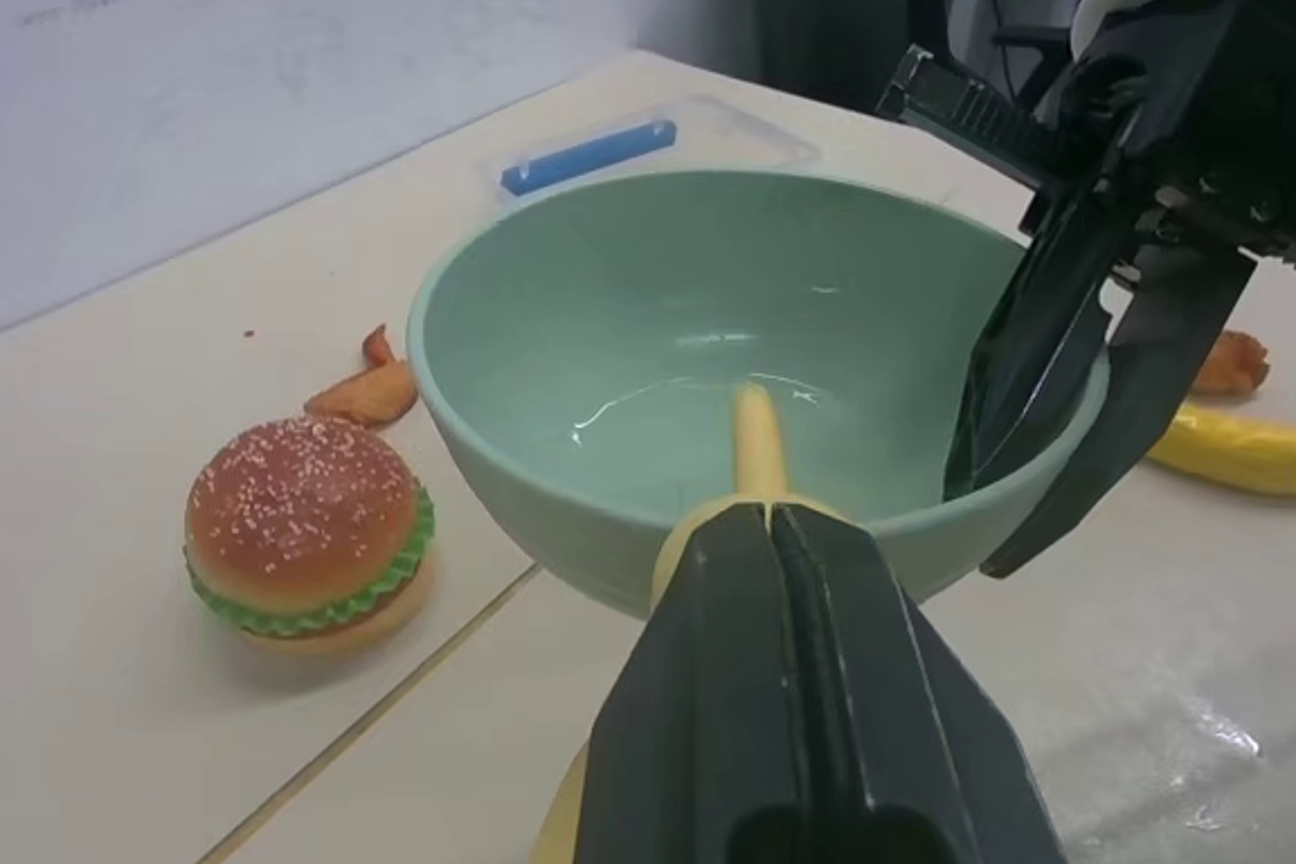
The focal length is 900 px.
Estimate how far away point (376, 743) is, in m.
0.310
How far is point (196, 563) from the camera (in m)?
0.305
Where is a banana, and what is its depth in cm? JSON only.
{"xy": [1252, 453], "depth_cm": 39.7}
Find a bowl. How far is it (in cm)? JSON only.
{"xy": [586, 334], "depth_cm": 21.0}
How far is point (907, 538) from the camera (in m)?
0.126
